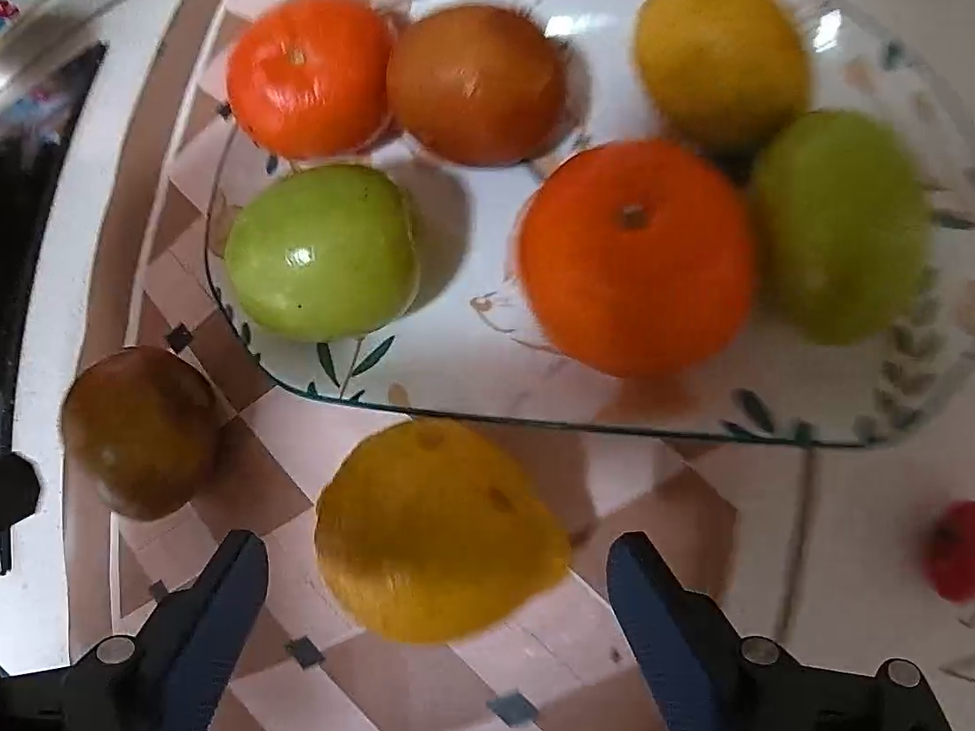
vertically in the picture, does the plate @ (471, 354) go down or up to reach the yellow lemon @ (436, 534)?
=> Down
Fingers open to 11 centimetres. Is the yellow lemon too wide for them? Write 1 for yes and 0 for no.
=> 0
